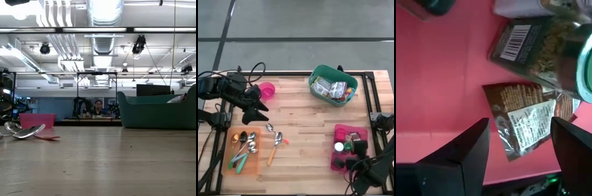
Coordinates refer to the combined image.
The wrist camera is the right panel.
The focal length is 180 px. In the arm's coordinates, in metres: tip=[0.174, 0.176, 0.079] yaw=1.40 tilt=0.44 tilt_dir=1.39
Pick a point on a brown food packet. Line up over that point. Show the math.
Brown food packet: pixel (524, 122)
Going straight down, the gripper lands at: (481, 87)
Error right in the picture ≈ 0.038 m
Error up in the picture ≈ -0.038 m
Picture right, in the arm's axes = (cos(yaw), sin(yaw)) = (cos(1.40), sin(1.40)) = (0.170, 0.985)
Picture up, in the arm's axes = (-sin(yaw), cos(yaw)) = (-0.985, 0.170)
Move = error right · picture right + error up · picture up = 0.038 · (0.170, 0.985) + (-0.038) · (-0.985, 0.170) = (0.044, 0.031) m
Target = tip + move = (0.174, 0.176) + (0.044, 0.031) = (0.218, 0.207) m
Distance to move = √(0.044² + 0.031²) = 0.054 m
Already lined up (within 0.02 m)? 0.054 ≥ 0.02, so no
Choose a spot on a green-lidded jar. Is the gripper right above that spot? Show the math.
Green-lidded jar: pixel (590, 56)
Going straight down, the gripper lands at: (481, 87)
Error right in the picture ≈ 0.027 m
Error up in the picture ≈ 0.043 m
Picture right, in the arm's axes = (cos(yaw), sin(yaw)) = (cos(1.40), sin(1.40)) = (0.170, 0.985)
Picture up, in the arm's axes = (-sin(yaw), cos(yaw)) = (-0.985, 0.170)
Move = error right · picture right + error up · picture up = 0.027 · (0.170, 0.985) + 0.043 · (-0.985, 0.170) = (-0.038, 0.034) m
Target = tip + move = (0.174, 0.176) + (-0.038, 0.034) = (0.136, 0.210) m
Distance to move = √((-0.038)² + 0.034²) = 0.051 m
Lined up (within 0.02 m)? 0.051 ≥ 0.02, so no
